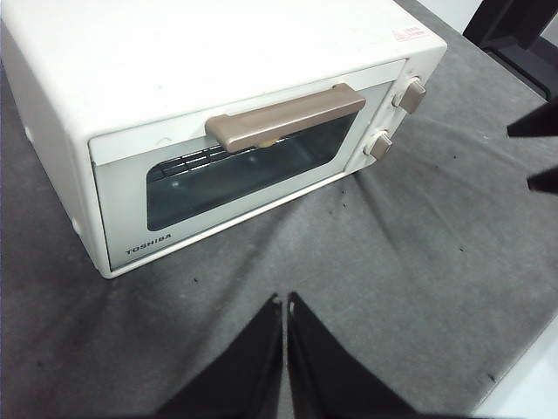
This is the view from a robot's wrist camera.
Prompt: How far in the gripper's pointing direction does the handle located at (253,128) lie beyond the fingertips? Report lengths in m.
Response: Something like 0.167 metres.

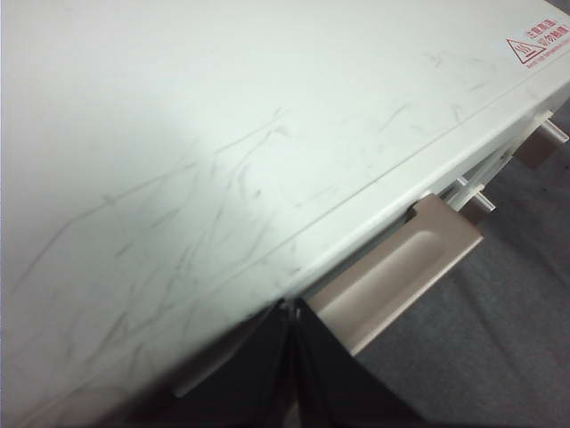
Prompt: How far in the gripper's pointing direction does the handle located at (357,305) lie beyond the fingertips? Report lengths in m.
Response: Something like 0.012 metres.

